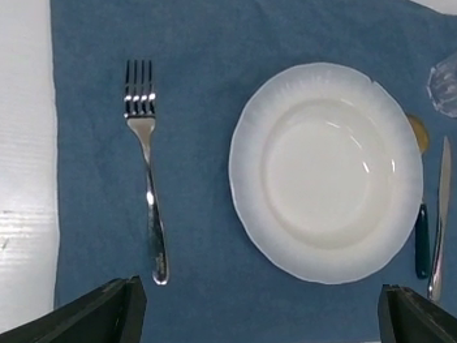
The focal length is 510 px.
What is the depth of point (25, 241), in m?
0.411
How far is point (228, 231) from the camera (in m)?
0.475
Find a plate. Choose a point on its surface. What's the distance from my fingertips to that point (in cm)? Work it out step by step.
Where the fingertips would meet: pixel (257, 294), depth ~ 14.9 cm
Plate: pixel (326, 167), depth ~ 51.5 cm
Forward = object depth - fingertip depth = 51.5 - 14.9 = 36.6 cm
Right of the fingertips ~ 5.4 cm
Down from the fingertips ~ -8.6 cm
Straight-line distance = sqrt(forward**2 + right**2 + down**2) = sqrt(36.6**2 + 5.4**2 + (-8.6)**2) = 38.0 cm
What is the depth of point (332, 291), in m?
0.520
